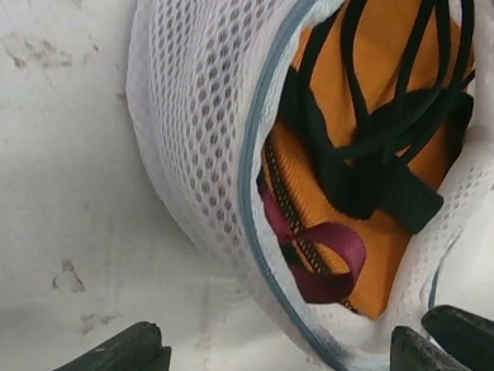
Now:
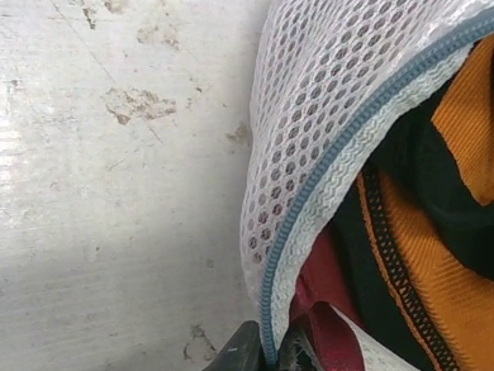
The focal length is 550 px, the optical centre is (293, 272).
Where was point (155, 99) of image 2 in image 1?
[53, 50]
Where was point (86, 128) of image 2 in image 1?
out of view
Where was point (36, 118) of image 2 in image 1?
out of view
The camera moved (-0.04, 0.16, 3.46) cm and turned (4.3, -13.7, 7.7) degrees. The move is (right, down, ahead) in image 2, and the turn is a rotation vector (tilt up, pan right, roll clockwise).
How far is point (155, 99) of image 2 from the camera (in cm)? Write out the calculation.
Same point in image 1: (53, 50)
Lens distortion: small
With the camera's turn undone = (53, 50) rotated by (-4.3, 13.7, -7.7) degrees = (179, 133)
Disparity in y = 133 - 99 = 34 px
Pixels from centre = 133 - 272 = -139 px
Depth = (focal length * move down - pixels from centre * move ahead) / disparity = (550 * 0.16 - (-139) * 3.46) / 34 = (88 - (-480.94)) / 34 = 568.94 / 34 = 16.7 cm
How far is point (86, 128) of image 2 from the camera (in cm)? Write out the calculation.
Same point in image 1: out of view, so can't triangulate
Estimated depth: about 16.1 cm
